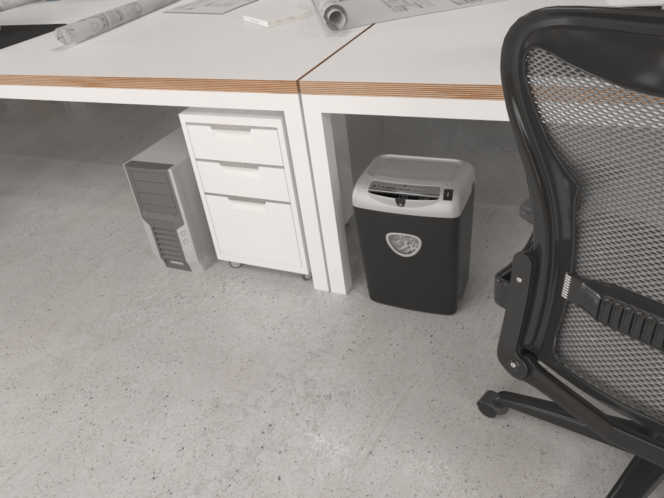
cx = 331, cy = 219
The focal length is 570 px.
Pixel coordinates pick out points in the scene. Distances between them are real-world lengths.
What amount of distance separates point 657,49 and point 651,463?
36.8 inches

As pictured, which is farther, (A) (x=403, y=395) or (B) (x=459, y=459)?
(A) (x=403, y=395)

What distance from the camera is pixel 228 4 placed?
110 inches

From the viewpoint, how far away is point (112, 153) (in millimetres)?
3414

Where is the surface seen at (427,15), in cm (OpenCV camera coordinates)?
(35, -75, 212)

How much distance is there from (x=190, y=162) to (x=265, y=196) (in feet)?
1.19

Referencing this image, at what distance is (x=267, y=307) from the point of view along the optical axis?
2.00m

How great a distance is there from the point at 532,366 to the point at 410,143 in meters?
2.08

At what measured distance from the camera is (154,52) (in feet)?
7.04

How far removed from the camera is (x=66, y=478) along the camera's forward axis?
1.50m

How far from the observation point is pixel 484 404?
149cm

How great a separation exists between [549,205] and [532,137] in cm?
12

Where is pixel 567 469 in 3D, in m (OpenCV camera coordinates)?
(0.56, 0.59, 1.36)

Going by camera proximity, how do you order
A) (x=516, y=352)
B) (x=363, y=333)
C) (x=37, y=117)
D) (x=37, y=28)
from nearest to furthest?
(x=516, y=352) → (x=363, y=333) → (x=37, y=28) → (x=37, y=117)

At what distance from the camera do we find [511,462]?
1388 millimetres

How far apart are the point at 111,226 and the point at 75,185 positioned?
61 cm

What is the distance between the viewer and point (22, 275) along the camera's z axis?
7.80ft

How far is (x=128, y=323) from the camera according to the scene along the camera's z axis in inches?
79.5

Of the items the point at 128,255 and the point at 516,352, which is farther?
the point at 128,255

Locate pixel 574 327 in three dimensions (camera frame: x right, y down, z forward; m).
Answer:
(0.42, 0.19, 1.00)

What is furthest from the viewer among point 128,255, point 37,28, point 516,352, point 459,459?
point 37,28

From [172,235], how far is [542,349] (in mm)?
1491
